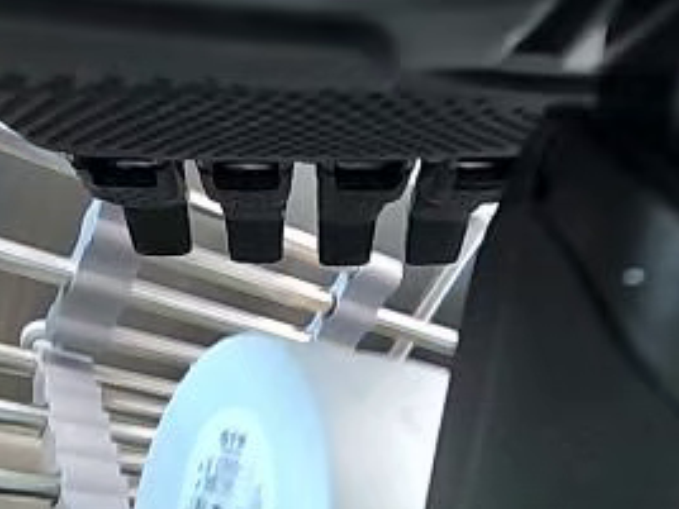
The distance between the lens and the spot at (545, 59) is 0.055 meters.
Measured from the camera, the spot at (122, 254) is 0.214 meters away.
The distance from the camera to the spot at (117, 254) is 0.214 meters.
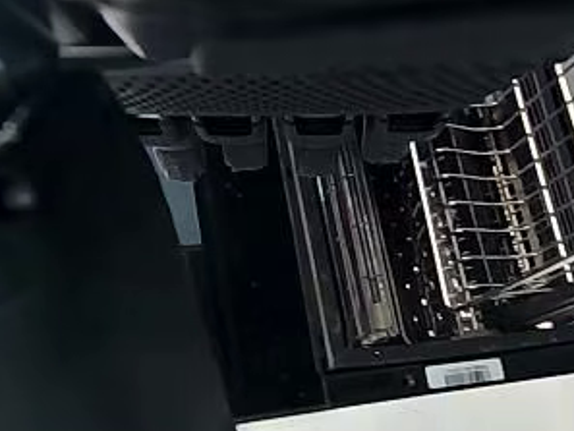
The distance between the lens and the spot at (418, 45) is 0.061 meters.
Measured from the camera, the spot at (198, 142) is 0.134 meters away.
The distance from the camera to the spot at (331, 22) is 0.057 meters.
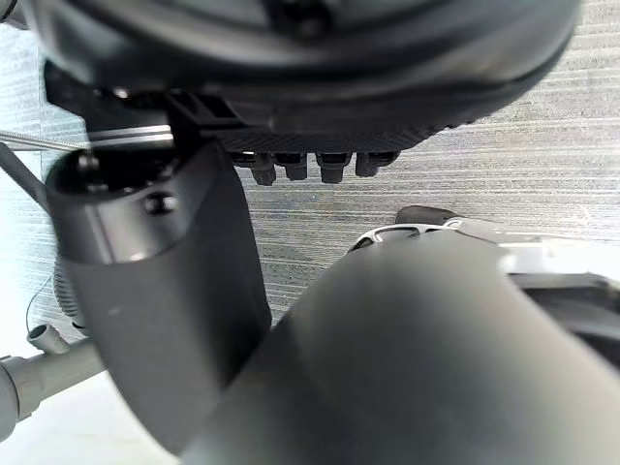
The distance between the lens and the spot at (296, 313) is 0.085 meters.
Measured from the camera, the spot at (140, 424) is 0.064 meters away.
The distance from the camera to the spot at (596, 326) is 0.121 meters.
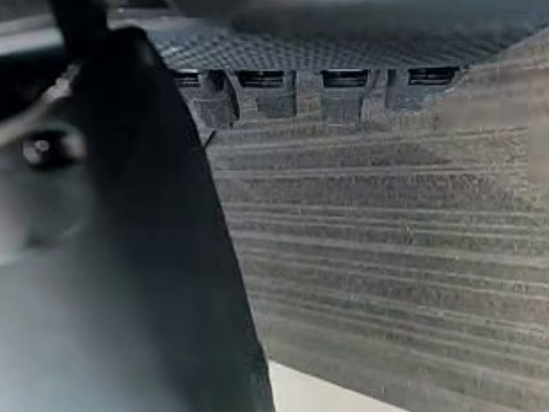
The distance between the lens and the spot at (329, 347) is 0.883 meters.
Measured from the camera, the spot at (109, 189) is 0.059 meters away.
The distance from the camera to the spot at (464, 295) is 0.692 meters.
